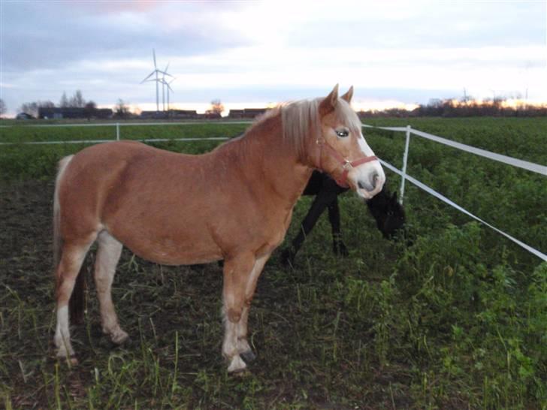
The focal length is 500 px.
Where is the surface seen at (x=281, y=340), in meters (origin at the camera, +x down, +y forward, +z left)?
(1.06, 3.96, -0.06)

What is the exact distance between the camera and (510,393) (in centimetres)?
318

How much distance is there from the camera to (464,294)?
4.47 metres

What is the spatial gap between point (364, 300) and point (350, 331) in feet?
1.51

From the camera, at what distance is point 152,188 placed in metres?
3.45

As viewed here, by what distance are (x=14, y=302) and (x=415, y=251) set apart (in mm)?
4088

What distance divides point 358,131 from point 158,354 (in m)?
2.14

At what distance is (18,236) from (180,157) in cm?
379

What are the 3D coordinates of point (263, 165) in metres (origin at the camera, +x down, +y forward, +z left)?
(-0.27, 3.43, 0.07)

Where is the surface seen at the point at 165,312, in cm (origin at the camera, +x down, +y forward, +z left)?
(94, 442, 94)

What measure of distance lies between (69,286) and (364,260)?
10.9 feet

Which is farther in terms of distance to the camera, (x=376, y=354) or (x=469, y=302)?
(x=469, y=302)

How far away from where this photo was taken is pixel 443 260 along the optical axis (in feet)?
16.5

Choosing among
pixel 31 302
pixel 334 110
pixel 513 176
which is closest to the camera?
pixel 334 110

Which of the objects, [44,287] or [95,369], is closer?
[95,369]

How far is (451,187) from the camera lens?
7.43 metres

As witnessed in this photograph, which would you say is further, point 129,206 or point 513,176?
point 513,176

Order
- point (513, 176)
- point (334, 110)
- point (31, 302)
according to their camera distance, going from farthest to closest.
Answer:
point (513, 176) → point (31, 302) → point (334, 110)

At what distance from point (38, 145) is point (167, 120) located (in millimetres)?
21409

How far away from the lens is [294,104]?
3.33m

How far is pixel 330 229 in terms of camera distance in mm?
6996

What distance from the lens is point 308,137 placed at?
10.7 feet

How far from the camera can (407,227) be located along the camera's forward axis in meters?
6.05
